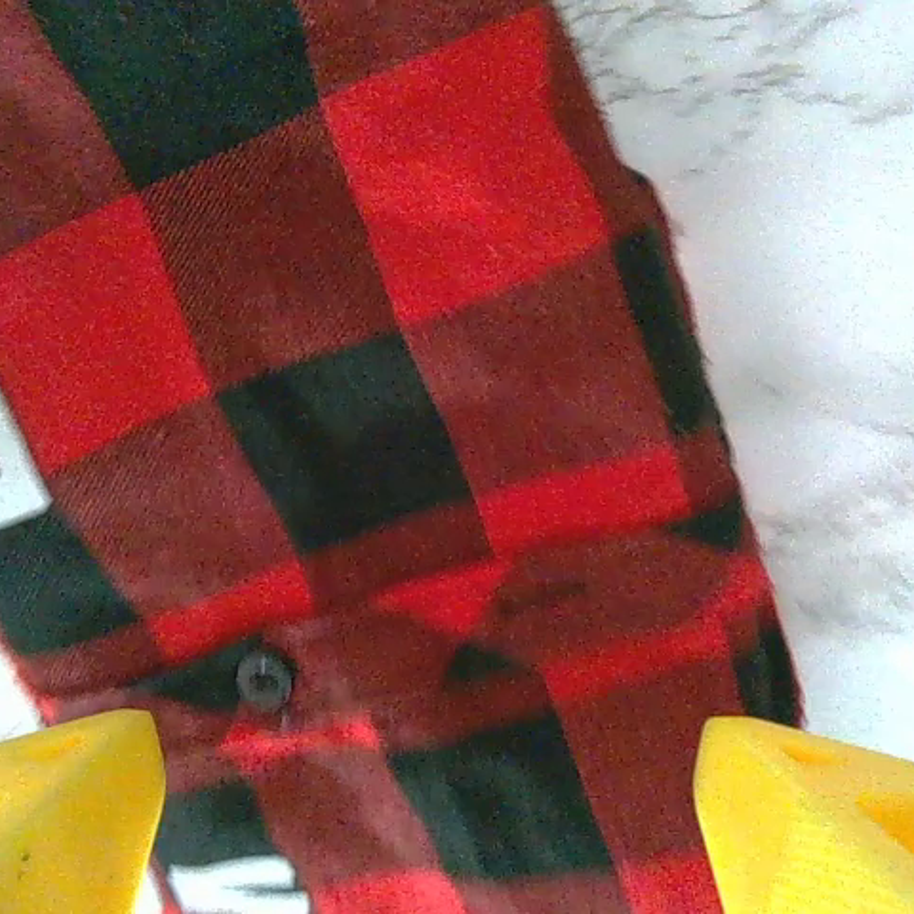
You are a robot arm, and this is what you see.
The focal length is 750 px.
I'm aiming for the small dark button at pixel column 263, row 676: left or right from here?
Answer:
left
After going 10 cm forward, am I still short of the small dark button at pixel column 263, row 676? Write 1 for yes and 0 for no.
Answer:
0
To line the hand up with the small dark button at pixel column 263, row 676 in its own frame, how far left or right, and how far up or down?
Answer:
3.5 cm left / 3.6 cm down
